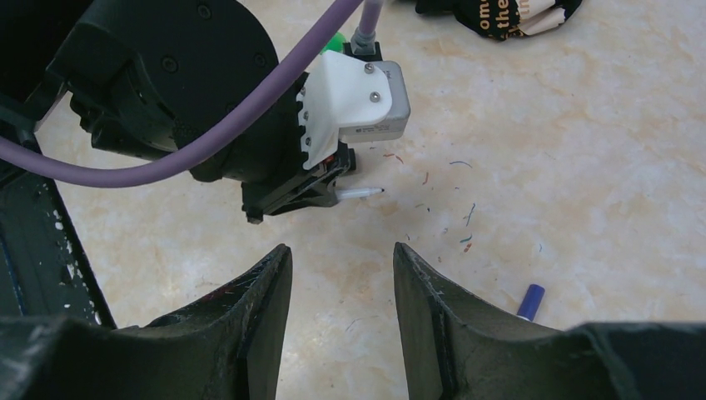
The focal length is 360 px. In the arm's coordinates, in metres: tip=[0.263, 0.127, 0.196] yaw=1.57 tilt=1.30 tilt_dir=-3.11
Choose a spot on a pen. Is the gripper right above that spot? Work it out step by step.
Pen: at (360, 193)
Going straight down, the gripper lands at: (370, 313)
Error right in the image ≈ -0.006 m
Error up in the image ≈ 0.113 m
Image right, in the arm's axes = (cos(yaw), sin(yaw)) = (cos(1.57), sin(1.57)) = (0.001, 1.000)
Image up, in the arm's axes = (-sin(yaw), cos(yaw)) = (-1.000, 0.001)
Move = error right · image right + error up · image up = -0.006 · (0.001, 1.000) + 0.113 · (-1.000, 0.001) = (-0.113, -0.006) m
Target = tip + move = (0.263, 0.127) + (-0.113, -0.006) = (0.150, 0.121) m
Distance to move = √((-0.113)² + (-0.006)²) = 0.113 m
Lined up (within 0.02 m)? 0.113 ≥ 0.02, so no
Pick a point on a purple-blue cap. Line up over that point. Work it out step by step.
Purple-blue cap: at (530, 302)
Going straight down, the gripper lands at: (370, 313)
Error right in the image ≈ 0.133 m
Error up in the image ≈ 0.004 m
Image right, in the arm's axes = (cos(yaw), sin(yaw)) = (cos(1.57), sin(1.57)) = (0.001, 1.000)
Image up, in the arm's axes = (-sin(yaw), cos(yaw)) = (-1.000, 0.001)
Move = error right · image right + error up · image up = 0.133 · (0.001, 1.000) + 0.004 · (-1.000, 0.001) = (-0.004, 0.133) m
Target = tip + move = (0.263, 0.127) + (-0.004, 0.133) = (0.259, 0.260) m
Distance to move = √((-0.004)² + 0.133²) = 0.133 m
Lined up already (within 0.02 m)? 0.133 ≥ 0.02, so no
